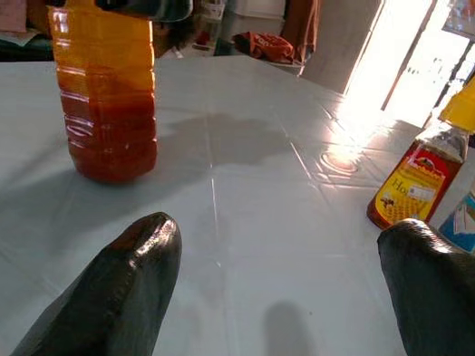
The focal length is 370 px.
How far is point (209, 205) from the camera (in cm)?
30.0
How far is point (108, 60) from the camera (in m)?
0.22
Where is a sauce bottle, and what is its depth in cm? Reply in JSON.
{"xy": [412, 190], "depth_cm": 31.5}
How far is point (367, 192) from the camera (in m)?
0.41
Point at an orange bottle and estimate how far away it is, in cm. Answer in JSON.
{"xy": [101, 49], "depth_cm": 21.9}
